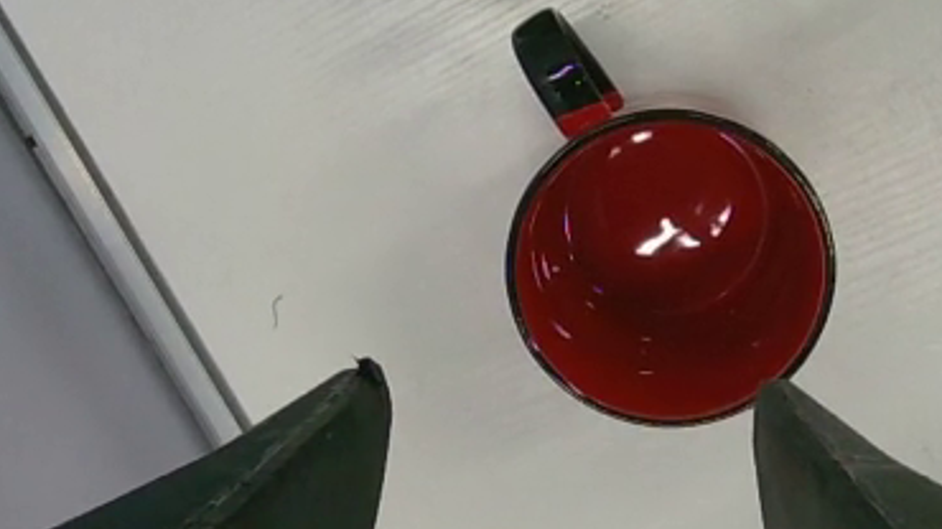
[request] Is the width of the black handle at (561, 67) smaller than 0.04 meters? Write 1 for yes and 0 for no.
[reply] 1
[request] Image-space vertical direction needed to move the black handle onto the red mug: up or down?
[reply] Down
